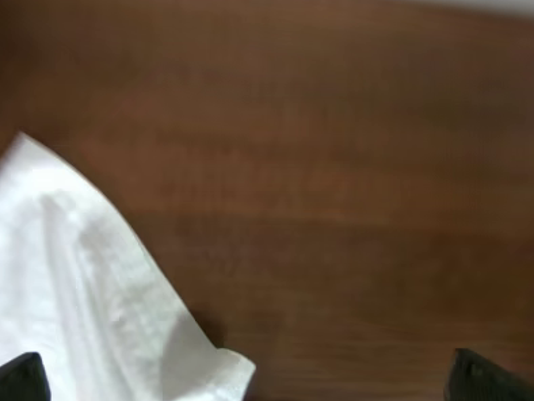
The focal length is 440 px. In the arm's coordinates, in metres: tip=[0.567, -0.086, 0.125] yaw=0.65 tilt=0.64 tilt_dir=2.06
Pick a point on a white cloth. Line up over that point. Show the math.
White cloth: pixel (42, 283)
Where the gripper would land: (217, 330)
Offset right in the picture ≈ -0.087 m
Offset up in the picture ≈ 0.022 m
Picture right, in the arm's axes = (cos(yaw), sin(yaw)) = (cos(0.65), sin(0.65)) = (0.796, 0.605)
Picture up, in the arm's axes = (-sin(yaw), cos(yaw)) = (-0.605, 0.796)
Move = offset right * picture right + offset up * picture up = -0.087 * (0.796, 0.605) + 0.022 * (-0.605, 0.796) = (-0.083, -0.035) m
Target = tip + move = (0.567, -0.086) + (-0.083, -0.035) = (0.484, -0.121) m
Length of the move = sqrt((-0.083)^2 + (-0.035)^2) = 0.090 m
Already lined up (within 0.02 m)? 0.090 >= 0.02, so no
